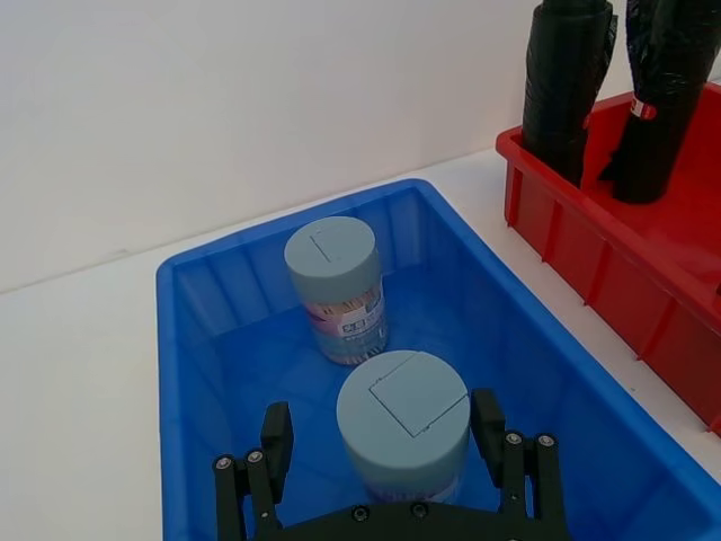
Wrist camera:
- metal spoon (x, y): No metal spoon visible.
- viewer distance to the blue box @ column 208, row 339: 277 millimeters.
